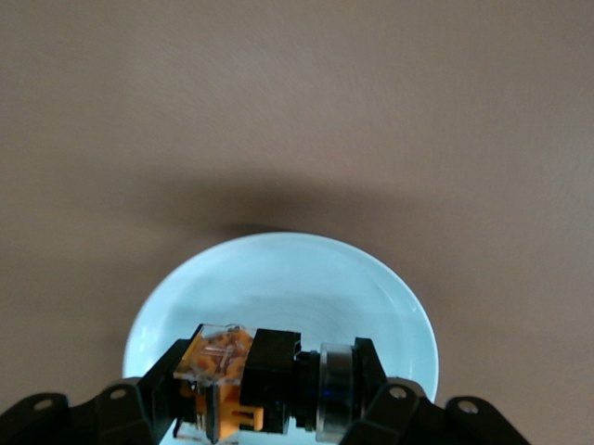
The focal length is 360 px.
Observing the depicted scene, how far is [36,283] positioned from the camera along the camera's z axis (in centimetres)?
21.0

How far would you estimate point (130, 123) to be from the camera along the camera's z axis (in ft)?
0.64

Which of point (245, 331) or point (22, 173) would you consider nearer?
point (245, 331)

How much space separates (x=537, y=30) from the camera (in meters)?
0.20

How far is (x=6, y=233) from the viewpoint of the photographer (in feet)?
0.67

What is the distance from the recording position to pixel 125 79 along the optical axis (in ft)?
0.62

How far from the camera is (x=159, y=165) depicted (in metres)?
0.20

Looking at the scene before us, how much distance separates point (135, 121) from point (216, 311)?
118 mm

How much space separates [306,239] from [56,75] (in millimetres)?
160

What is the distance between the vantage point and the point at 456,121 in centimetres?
20.3

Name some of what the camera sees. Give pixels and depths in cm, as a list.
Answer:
- small black-and-orange switch (237, 376): 12.5 cm
- pale blue round plate (278, 287): 21.6 cm

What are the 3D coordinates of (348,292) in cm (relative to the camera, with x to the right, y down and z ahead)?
(3.0, 4.2, 21.7)

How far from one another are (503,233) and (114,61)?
0.795 feet

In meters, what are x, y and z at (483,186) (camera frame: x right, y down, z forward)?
(0.109, -0.022, 0.212)

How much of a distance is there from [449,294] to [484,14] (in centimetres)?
16.1

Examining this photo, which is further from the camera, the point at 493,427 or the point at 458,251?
the point at 458,251

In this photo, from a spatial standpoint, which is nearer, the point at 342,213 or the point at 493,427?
the point at 493,427

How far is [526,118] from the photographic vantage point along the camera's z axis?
204mm
